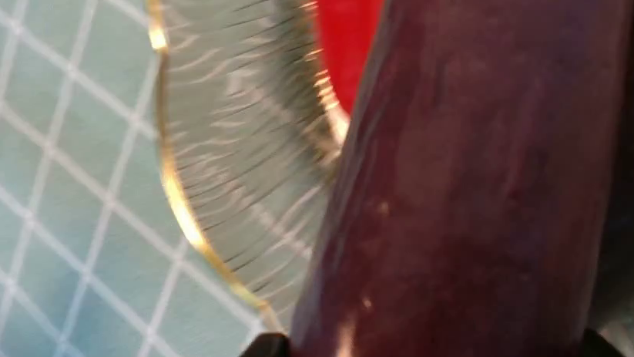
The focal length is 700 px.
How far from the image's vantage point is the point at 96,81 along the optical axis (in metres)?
0.308

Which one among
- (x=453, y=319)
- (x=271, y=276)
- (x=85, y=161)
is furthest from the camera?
(x=85, y=161)

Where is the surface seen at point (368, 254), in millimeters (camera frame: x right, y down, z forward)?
(7, 10, 93)

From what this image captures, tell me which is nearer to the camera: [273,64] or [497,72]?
[497,72]

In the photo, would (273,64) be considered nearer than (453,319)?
No

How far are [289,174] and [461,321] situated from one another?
0.158m

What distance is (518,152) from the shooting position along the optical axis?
8.9 cm

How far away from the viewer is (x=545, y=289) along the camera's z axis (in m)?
0.090

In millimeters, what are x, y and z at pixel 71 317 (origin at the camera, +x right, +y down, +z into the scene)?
(-112, 64, 331)

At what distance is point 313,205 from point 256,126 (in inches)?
1.35

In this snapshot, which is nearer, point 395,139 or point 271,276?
point 395,139

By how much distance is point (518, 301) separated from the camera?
0.089 metres

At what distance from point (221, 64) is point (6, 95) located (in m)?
0.150

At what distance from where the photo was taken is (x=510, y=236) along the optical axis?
89 millimetres

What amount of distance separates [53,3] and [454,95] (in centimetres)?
27.3

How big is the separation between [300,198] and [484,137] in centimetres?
15.5

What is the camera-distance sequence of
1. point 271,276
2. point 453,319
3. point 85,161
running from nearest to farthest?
1. point 453,319
2. point 271,276
3. point 85,161

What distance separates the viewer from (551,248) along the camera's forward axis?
90 millimetres

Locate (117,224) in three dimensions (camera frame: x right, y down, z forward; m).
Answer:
(-0.084, 0.020, 0.308)

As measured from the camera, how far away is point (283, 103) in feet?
0.812

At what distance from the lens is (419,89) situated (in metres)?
0.094

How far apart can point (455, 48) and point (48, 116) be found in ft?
0.897

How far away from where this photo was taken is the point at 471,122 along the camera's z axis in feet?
0.296
